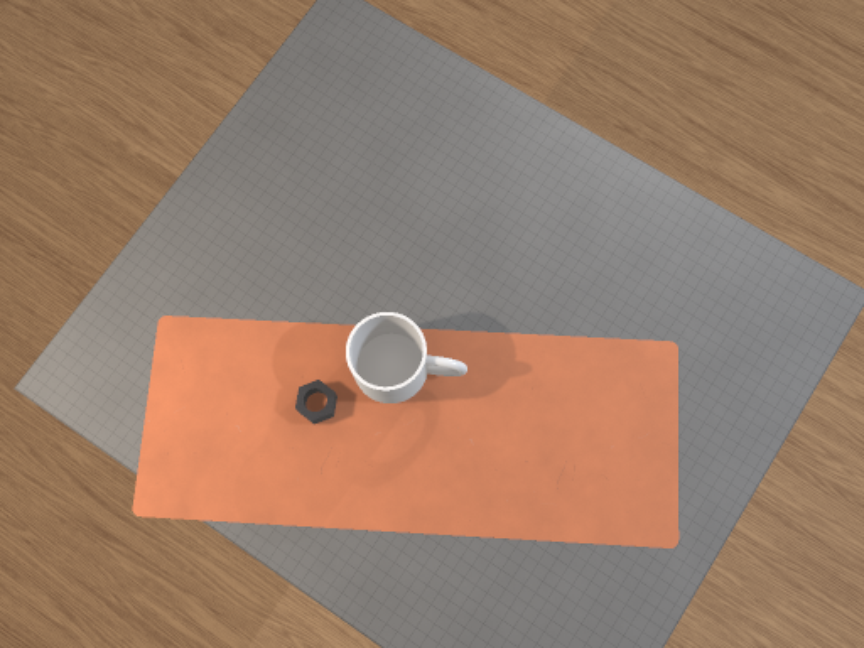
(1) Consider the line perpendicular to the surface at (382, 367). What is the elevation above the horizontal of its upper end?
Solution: 90 degrees.
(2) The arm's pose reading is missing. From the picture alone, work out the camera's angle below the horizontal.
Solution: 74 degrees.
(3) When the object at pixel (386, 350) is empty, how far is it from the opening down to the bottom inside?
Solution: 0.066 meters.
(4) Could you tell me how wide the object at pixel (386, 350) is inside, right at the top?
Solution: 0.074 meters.
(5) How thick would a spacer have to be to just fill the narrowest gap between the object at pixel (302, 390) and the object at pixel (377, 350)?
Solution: 0.024 meters.
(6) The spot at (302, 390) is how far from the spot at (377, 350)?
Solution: 0.090 meters.
